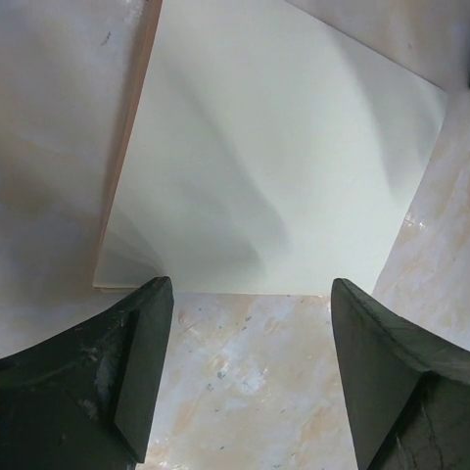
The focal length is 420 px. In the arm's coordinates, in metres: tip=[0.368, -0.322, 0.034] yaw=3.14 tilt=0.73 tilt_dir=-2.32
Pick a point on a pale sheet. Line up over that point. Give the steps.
Pale sheet: at (287, 126)
Spot straight below the gripper: (221, 270)
Offset right in the picture ≈ 0.027 m
Offset up in the picture ≈ 0.053 m
Picture right, in the arm's axes = (cos(yaw), sin(yaw)) = (cos(3.14), sin(3.14)) = (-1.000, 0.002)
Picture up, in the arm's axes = (-sin(yaw), cos(yaw)) = (-0.002, -1.000)
Move = offset right × picture right + offset up × picture up = 0.027 × (-1.000, 0.002) + 0.053 × (-0.002, -1.000) = (-0.027, -0.053) m
Goal = tip + move = (0.368, -0.322) + (-0.027, -0.053) = (0.341, -0.375) m
Distance to move = √((-0.027)² + (-0.053)²) = 0.059 m
Lined up before moving (within 0.02 m)? 0.059 ≥ 0.02, so no
